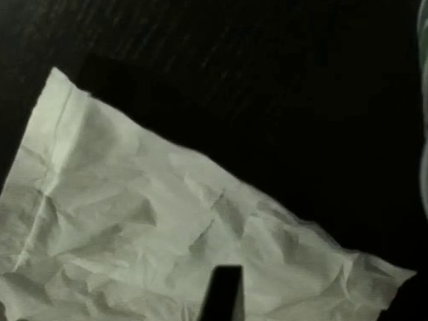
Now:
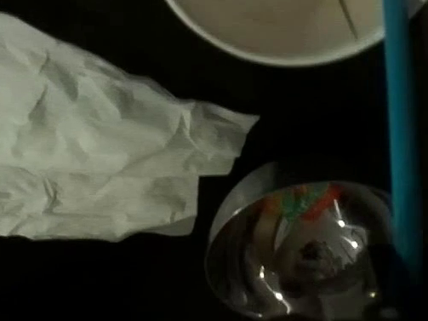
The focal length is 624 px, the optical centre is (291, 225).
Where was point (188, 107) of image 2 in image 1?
[351, 258]
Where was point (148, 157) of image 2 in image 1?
[299, 302]
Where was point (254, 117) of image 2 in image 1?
[411, 273]
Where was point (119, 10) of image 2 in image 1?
[302, 157]
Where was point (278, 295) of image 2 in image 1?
out of view
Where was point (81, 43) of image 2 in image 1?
[256, 183]
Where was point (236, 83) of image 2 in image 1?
[402, 237]
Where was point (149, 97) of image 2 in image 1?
[314, 243]
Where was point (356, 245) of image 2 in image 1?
out of view
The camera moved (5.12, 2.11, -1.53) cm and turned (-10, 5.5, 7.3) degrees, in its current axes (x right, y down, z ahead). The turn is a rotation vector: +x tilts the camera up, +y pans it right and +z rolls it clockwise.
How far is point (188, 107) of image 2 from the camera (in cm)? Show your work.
Same point in image 1: (351, 258)
Lens distortion: small
Corrected for the turn = (351, 258) rotated by (10, -5.5, -7.3) degrees = (288, 145)
Disparity in x = 288 − 188 = 100 px
Pixels from centre = 288 − 291 = -3 px
Depth = (focal length × move right − pixels from centre × move ahead) / disparity = (624 × 5.12 − (-3) × (-1.53)) / 100 = (3194.88 − 4.59) / 100 = 3190.29 / 100 = 31.9 cm
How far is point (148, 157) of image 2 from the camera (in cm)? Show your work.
Same point in image 1: (299, 302)
Lens distortion: small
Corrected for the turn = (299, 302) rotated by (10, -5.5, -7.3) degrees = (242, 195)
Disparity in x = 242 − 148 = 94 px
Pixels from centre = 242 − 291 = -49 px
Depth = (focal length × move right − pixels from centre × move ahead) / disparity = (624 × 5.12 − (-49) × (-1.53)) / 94 = (3194.88 − 74.97) / 94 = 3119.91 / 94 = 33.2 cm
